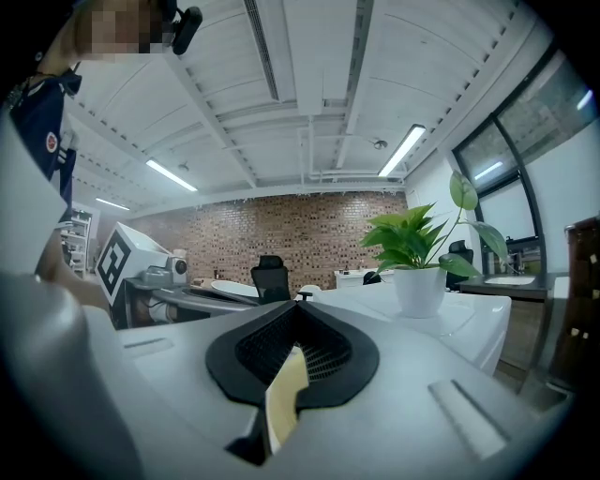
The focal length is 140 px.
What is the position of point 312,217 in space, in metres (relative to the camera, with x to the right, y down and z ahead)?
(0.260, -0.405, 2.955)

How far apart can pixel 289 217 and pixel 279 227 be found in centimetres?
28.3

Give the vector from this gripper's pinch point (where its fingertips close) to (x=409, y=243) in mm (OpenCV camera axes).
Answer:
(187, -43, 94)

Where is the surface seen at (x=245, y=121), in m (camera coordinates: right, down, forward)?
(-0.781, -1.642, 1.604)

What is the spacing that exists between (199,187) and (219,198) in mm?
749

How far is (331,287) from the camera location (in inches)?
104.86

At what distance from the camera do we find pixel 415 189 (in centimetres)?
248.3

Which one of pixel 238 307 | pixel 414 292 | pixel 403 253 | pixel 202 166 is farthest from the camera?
pixel 202 166

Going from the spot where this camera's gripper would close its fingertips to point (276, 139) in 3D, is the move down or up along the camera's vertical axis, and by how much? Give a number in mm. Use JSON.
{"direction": "up", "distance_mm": 1518}

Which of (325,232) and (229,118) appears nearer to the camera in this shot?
(229,118)

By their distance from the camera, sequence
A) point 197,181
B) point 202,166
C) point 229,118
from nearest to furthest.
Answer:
1. point 229,118
2. point 202,166
3. point 197,181

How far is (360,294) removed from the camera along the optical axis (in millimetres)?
395

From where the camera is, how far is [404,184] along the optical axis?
271.0 centimetres

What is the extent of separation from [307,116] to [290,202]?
1725 millimetres

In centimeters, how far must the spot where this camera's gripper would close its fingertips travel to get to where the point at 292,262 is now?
274.8

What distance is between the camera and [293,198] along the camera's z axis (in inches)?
120.79

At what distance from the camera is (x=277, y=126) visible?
1.75 m

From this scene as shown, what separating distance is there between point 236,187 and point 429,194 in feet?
13.84

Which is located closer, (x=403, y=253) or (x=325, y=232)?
(x=403, y=253)

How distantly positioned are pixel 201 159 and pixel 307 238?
2656mm

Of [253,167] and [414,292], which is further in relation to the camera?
[253,167]

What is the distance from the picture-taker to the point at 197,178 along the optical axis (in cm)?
274.7

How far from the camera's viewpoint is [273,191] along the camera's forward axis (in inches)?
120.82

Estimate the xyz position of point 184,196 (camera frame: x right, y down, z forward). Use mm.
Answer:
(-3215, -1131, 3206)

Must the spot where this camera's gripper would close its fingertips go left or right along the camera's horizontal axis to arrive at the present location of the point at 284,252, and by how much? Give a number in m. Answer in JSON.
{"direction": "left", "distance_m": 0.314}

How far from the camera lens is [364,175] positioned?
8.598 feet

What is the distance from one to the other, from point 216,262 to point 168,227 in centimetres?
203.6
